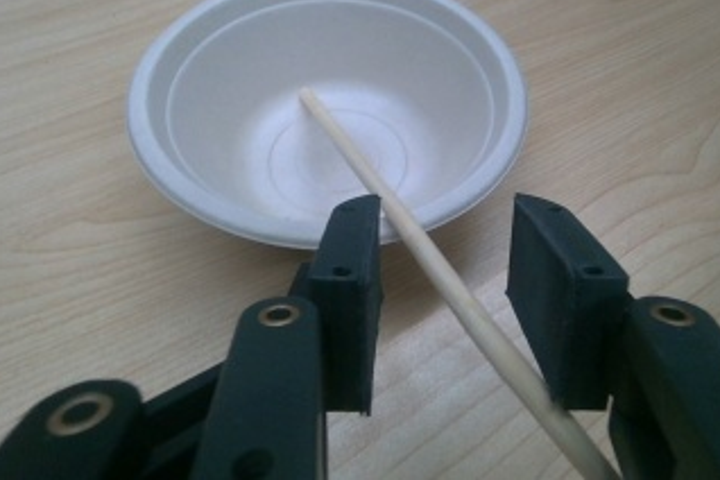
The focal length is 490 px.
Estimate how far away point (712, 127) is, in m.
0.24
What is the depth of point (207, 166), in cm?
17.5
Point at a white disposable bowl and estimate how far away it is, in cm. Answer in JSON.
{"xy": [354, 35], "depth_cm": 21.1}
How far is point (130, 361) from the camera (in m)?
0.16
